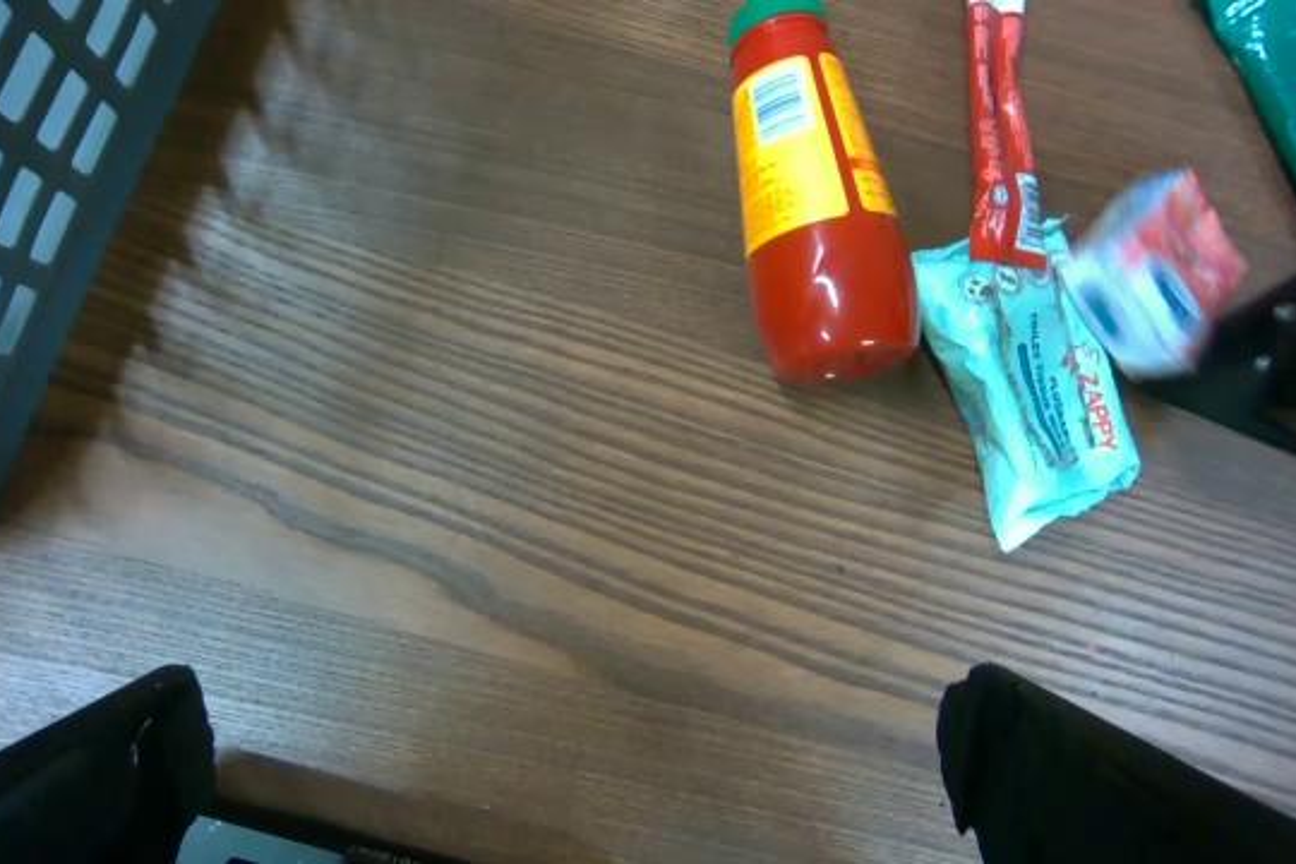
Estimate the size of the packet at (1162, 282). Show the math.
Real size ≈ 6.9 cm
Edge pixels: (1114, 200), (1201, 349)
Size in the image = √((1201 − 1114)² + (349 − 200)²) = 173 px
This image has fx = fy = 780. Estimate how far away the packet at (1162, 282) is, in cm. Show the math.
Distance from the camera = focal length × real size ÷ size in the image = 780 × 6.9 ÷ 173 = 31.1 cm
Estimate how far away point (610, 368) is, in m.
0.336
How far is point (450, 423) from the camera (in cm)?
33.2
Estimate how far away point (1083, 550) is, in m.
0.335
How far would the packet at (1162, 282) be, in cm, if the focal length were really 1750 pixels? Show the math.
Distance from the camera = focal length × real size ÷ size in the image = 1750 × 6.9 ÷ 173 = 69.8 cm
